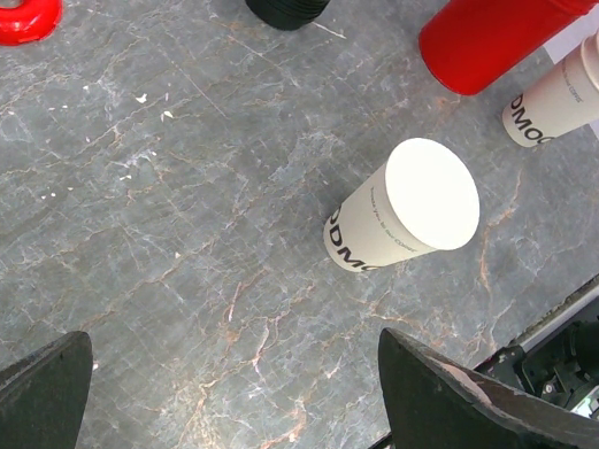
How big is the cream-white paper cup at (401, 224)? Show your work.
True span ≈ 12.3 cm
Edges: (357, 271), (462, 162)
Span in the image = √((462 − 357)² + (271 − 162)²) = 151 px
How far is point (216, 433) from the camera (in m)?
0.371
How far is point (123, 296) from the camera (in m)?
0.372
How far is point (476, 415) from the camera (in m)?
0.086
